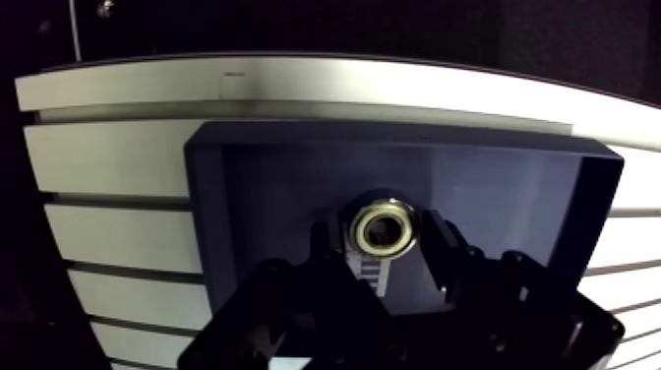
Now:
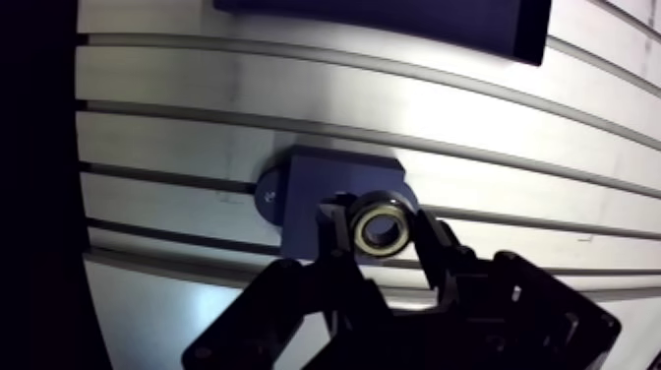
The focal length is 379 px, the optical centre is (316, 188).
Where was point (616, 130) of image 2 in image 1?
[627, 306]
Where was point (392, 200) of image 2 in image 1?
moved
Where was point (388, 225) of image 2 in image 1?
moved
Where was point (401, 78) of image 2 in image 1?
hidden
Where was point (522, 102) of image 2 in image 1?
hidden
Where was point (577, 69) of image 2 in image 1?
[596, 284]
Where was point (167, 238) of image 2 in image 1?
out of view
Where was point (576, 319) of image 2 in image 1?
on the gripper
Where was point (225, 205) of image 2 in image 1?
out of view
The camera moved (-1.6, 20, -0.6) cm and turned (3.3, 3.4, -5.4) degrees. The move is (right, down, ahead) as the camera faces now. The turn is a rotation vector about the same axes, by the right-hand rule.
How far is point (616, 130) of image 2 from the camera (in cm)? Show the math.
Match in image 1: (627, 306)
Lens distortion: too large to triangulate
Depth by eye ≈ 26.0 cm
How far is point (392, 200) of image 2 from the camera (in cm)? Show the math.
Match in image 1: it moved, so can't triangulate
Depth by eye ≈ 17.5 cm
